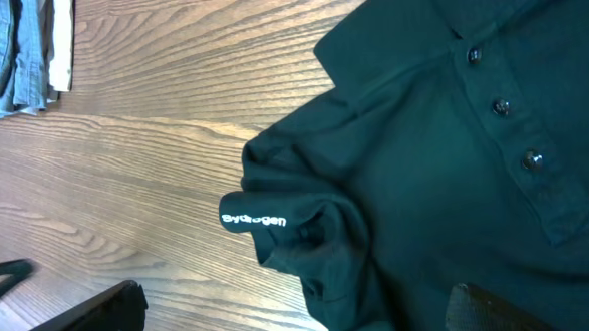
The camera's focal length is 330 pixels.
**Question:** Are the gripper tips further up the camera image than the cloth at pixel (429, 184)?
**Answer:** no

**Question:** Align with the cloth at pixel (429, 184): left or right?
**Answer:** right

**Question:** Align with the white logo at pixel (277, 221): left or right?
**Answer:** left

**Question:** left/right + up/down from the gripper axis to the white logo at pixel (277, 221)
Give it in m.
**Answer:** 0.015 to the left and 0.060 down

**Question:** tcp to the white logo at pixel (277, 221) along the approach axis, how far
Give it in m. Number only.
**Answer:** 0.140

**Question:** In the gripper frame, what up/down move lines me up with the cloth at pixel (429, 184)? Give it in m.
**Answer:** 0.030 down

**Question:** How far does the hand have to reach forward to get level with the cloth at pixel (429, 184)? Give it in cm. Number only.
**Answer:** 14.1

